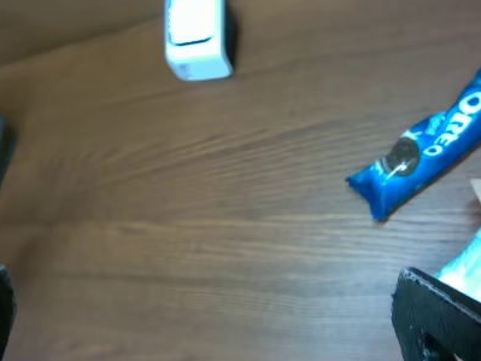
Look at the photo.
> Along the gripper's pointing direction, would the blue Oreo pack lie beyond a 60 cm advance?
No.
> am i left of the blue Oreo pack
Yes.
